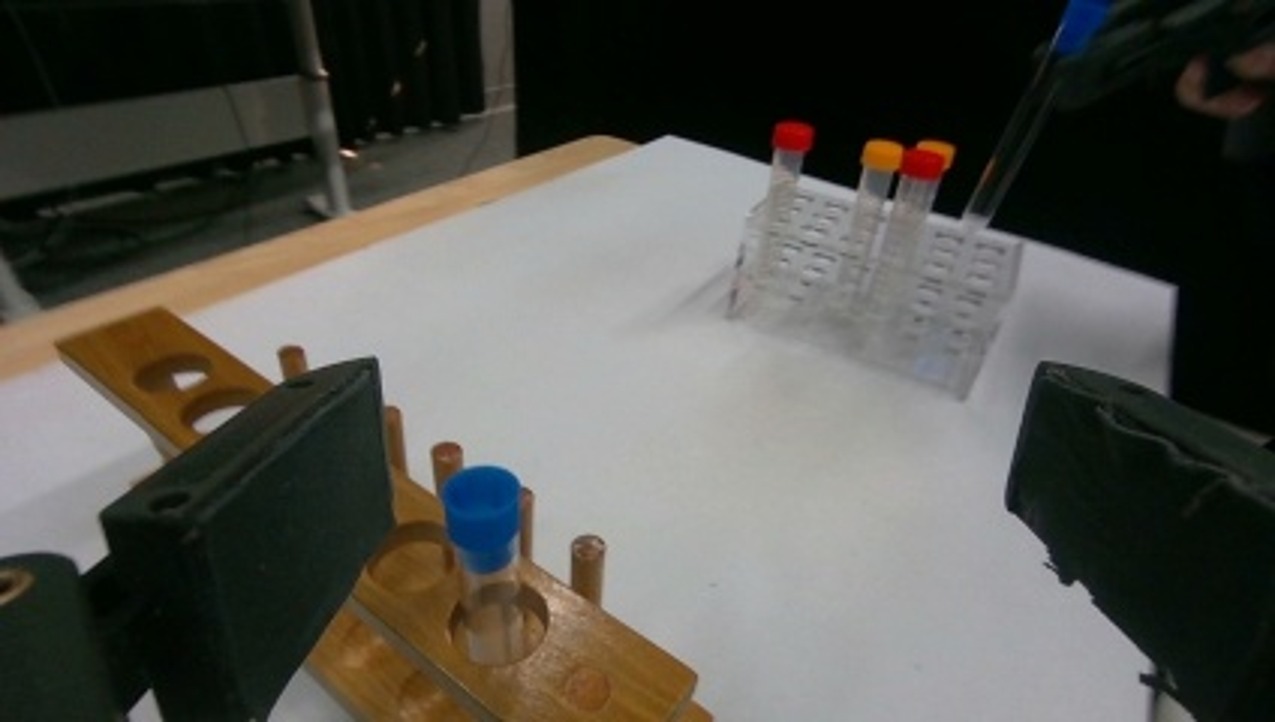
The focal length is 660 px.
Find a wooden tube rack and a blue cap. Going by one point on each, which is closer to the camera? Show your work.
Wooden tube rack: at (169, 398), depth ≈ 20.7 cm
Blue cap: at (479, 488), depth ≈ 14.1 cm
Compare the depths: 14.1 < 20.7
Answer: blue cap
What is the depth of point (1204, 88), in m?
0.350
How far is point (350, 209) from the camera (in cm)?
193.9
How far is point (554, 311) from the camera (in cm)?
42.8
